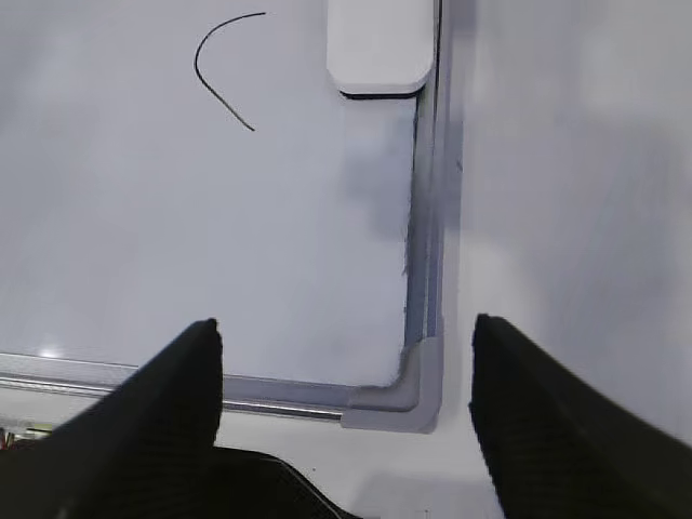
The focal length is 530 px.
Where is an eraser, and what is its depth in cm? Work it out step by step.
Position in the image: (381, 44)
Edge pixels: (327, 48), (433, 48)
Apparent size = 433 - 327 = 106 px
Actual size ≈ 6.0 cm
Depth = focal length · actual size / apparent size = 530 · 6.0 / 106 = 30.0 cm
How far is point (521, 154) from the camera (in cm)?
31.7
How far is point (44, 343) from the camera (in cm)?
29.2
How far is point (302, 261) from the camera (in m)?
0.295
